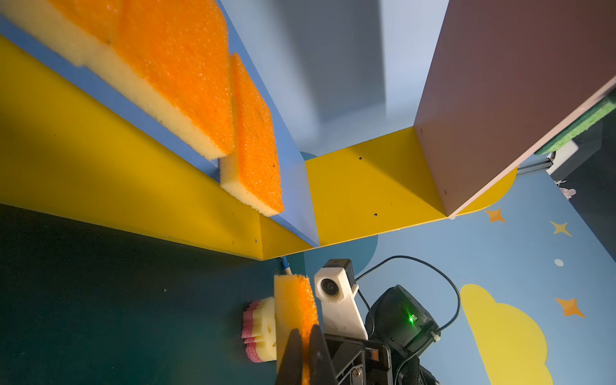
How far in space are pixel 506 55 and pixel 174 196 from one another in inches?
15.26

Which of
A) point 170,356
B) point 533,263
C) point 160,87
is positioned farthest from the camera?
point 533,263

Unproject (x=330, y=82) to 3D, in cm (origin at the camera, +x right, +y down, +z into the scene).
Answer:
(5.8, -25.5, 44.9)

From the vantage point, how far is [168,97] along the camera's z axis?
97 mm

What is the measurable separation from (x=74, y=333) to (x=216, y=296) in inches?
6.68

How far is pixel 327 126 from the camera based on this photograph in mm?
559

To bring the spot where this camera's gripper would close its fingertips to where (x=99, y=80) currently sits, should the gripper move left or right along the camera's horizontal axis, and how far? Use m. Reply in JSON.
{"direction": "left", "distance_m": 0.079}

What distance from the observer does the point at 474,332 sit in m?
0.70

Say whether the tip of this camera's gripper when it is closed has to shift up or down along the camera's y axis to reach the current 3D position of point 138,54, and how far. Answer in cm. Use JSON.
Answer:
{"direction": "up", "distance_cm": 10.9}

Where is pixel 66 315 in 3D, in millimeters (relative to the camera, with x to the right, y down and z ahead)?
(-180, 71, 164)

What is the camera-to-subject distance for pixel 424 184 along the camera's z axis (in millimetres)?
426

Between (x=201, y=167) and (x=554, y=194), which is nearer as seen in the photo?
(x=201, y=167)

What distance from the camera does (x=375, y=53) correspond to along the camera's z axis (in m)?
0.41

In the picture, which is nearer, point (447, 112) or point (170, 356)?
point (170, 356)

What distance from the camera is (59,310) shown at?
16.1 cm

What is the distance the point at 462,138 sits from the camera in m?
0.31

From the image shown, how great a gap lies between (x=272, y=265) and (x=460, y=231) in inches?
27.74

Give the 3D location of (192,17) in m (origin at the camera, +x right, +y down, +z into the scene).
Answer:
(-0.065, -0.108, 0.127)

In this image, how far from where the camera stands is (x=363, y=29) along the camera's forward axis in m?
0.37

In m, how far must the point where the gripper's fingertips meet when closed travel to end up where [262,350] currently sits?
0.32

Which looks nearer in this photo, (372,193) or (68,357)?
(68,357)

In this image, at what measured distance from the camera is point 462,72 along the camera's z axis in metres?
0.28

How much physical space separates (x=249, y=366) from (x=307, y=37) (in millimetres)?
535

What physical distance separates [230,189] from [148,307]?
0.17 metres

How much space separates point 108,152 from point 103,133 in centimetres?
1.8

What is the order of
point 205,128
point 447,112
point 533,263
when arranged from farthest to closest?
point 533,263 > point 447,112 > point 205,128

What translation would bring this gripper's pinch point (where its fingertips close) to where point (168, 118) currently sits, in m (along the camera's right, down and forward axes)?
(-0.066, -0.095, 0.013)
